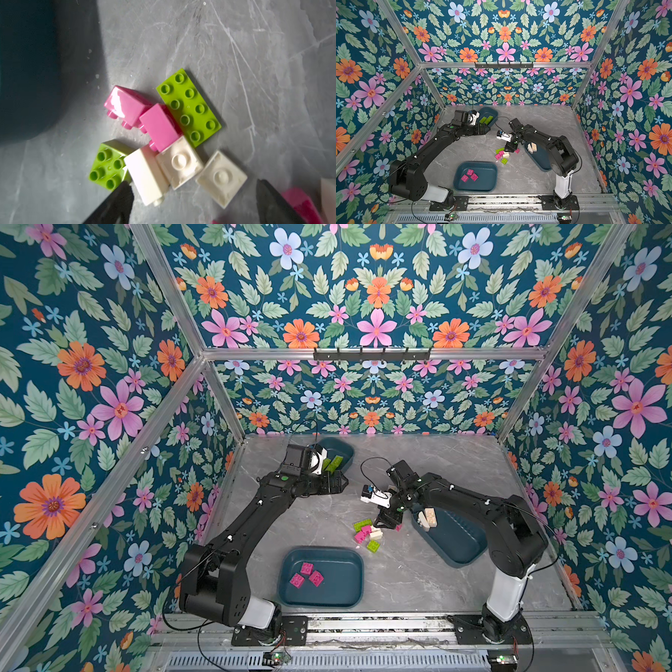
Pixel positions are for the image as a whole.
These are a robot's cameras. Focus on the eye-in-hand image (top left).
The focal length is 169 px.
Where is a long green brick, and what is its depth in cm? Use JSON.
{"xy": [189, 107], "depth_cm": 15.7}
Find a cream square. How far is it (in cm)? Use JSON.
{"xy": [221, 178], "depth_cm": 14.8}
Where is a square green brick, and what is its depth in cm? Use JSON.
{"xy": [109, 168], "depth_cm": 14.9}
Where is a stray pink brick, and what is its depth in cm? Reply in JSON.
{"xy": [304, 205], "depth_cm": 12.7}
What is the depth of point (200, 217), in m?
0.15
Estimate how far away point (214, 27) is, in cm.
17.0
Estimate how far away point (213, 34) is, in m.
0.17
